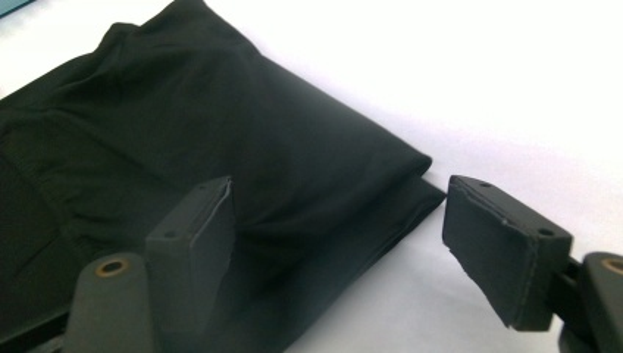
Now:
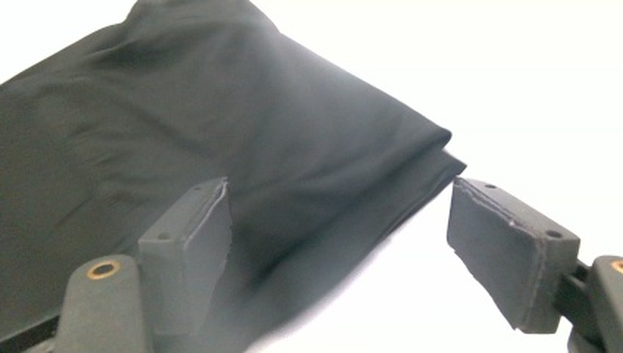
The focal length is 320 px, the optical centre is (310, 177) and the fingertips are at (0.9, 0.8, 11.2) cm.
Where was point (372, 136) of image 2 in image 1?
[350, 163]
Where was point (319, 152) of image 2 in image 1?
[291, 184]
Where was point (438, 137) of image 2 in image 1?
[417, 164]
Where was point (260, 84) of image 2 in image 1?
[234, 112]
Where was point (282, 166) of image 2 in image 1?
[252, 202]
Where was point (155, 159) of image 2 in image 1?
[122, 196]
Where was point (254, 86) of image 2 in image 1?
[228, 114]
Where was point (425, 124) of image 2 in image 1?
[404, 149]
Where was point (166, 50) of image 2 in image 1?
[138, 80]
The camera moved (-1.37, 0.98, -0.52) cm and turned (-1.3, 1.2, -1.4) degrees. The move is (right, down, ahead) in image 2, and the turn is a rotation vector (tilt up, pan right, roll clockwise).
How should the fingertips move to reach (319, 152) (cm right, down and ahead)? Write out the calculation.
Same point in image 1: (291, 184)
Lens distortion: small
Corrected for the turn = (291, 184) rotated by (1.3, -1.2, 1.4) degrees = (284, 176)
Parallax in x = 284 - 319 = -35 px
Pixels from centre = 284 - 310 = -26 px
Depth = (focal length * move right - pixels from centre * move ahead) / parallax = (320 * (-1.37) - (-26) * (-0.52)) / (-35) = (-438.4 - 13.52) / (-35) = -451.92 / (-35) = 12.9 cm
Right of the camera = (x - centre x) * depth / focal length = (319 - 310) * 12.9 / 320 = 0.4 cm
Down from the camera = (y - centre y) * depth / focal length = (152 - 177) * 12.9 / 320 = -1.0 cm
From the fingertips = (right, down, depth) - fingertips = (0.4, -1.0, 12.9) - (0.9, 0.8, 11.2) = (-0.5, -1.8, 1.7) cm
If I closed now, would that point be between the fingertips? no
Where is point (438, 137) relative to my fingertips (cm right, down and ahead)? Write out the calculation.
Same point in image 1: (417, 164)
Lens distortion: small
Corrected for the turn = (417, 164) rotated by (1.3, -1.2, 1.4) degrees = (410, 159)
Parallax in x = 410 - 438 = -28 px
Pixels from centre = 410 - 310 = 100 px
Depth = (focal length * move right - pixels from centre * move ahead) / parallax = (320 * (-1.37) - 100 * (-0.52)) / (-28) = (-438.4 - (-52)) / (-28) = -386.4 / (-28) = 13.8 cm
Right of the camera = (x - centre x) * depth / focal length = (438 - 310) * 13.8 / 320 = 5.5 cm
Down from the camera = (y - centre y) * depth / focal length = (137 - 177) * 13.8 / 320 = -1.7 cm
From the fingertips = (right, down, depth) - fingertips = (5.5, -1.7, 13.8) - (0.9, 0.8, 11.2) = (4.6, -2.5, 2.6) cm
If I closed now, would that point be between the fingertips? no
